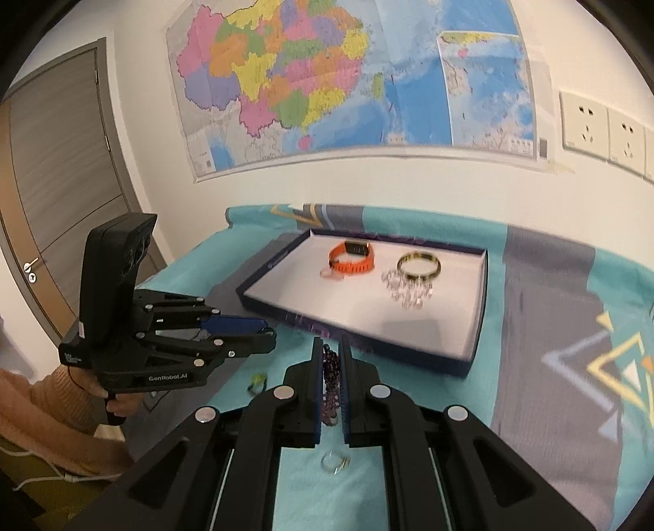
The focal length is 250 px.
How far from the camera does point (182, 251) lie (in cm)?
116.6

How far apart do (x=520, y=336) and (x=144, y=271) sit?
5.441ft

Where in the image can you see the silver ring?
(334, 460)

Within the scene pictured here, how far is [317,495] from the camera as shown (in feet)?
0.453

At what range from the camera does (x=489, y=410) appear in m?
0.160

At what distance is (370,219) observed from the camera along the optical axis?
1.428ft

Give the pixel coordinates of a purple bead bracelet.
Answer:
(330, 384)

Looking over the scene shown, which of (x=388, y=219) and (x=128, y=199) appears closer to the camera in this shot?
(x=388, y=219)

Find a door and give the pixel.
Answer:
[61,196]

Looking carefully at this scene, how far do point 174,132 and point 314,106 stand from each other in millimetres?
626

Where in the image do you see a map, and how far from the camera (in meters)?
(348, 74), 0.307 meters

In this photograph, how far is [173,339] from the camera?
148 millimetres

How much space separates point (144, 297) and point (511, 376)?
0.349m

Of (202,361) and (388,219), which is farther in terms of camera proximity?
(388,219)

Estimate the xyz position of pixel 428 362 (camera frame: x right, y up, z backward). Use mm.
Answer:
(88, -71, -202)

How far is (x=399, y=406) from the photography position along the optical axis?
6.5 centimetres

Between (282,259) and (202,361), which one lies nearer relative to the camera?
(202,361)

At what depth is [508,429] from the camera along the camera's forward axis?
0.139 meters

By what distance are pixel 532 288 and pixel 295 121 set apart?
496 millimetres

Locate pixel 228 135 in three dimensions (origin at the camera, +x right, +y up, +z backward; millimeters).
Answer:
(-260, 381, -528)

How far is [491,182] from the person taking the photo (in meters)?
0.297
